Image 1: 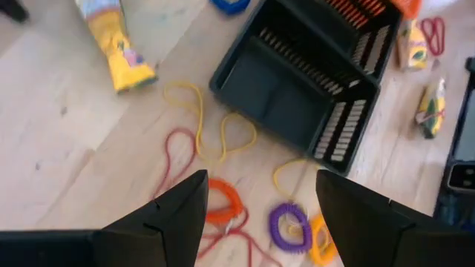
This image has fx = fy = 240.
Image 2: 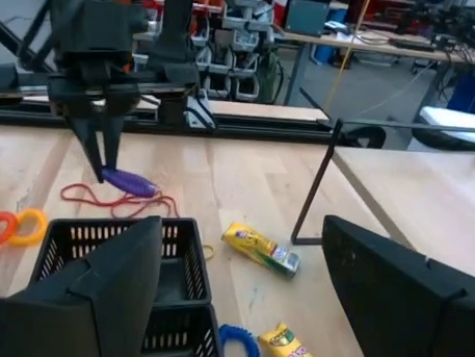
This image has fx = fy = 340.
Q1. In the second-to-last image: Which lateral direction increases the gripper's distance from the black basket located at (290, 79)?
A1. Left

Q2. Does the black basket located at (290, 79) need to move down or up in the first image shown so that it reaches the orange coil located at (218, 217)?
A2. Down

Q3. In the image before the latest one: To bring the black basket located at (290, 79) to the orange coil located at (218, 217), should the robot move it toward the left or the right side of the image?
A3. Left

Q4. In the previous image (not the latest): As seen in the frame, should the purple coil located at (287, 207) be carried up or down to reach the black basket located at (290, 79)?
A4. Up

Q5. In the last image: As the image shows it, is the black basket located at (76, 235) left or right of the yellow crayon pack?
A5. Left

